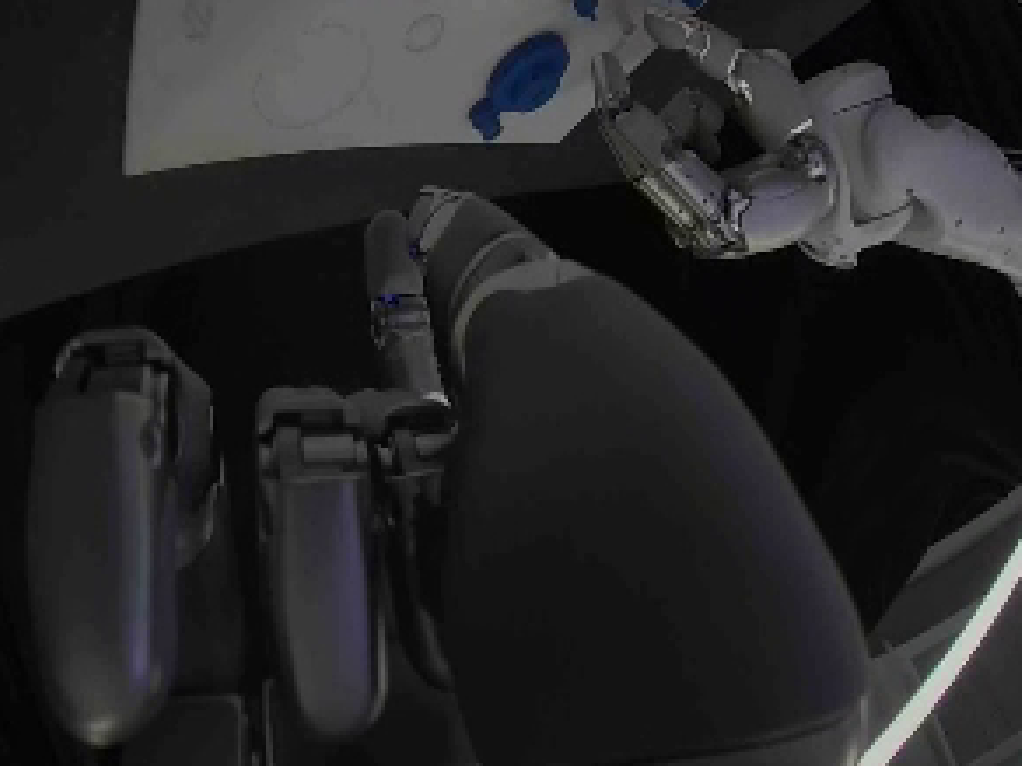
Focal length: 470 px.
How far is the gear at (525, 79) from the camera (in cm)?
30.7
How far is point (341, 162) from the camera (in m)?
0.301
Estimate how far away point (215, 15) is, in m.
0.147
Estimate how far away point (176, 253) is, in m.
0.273
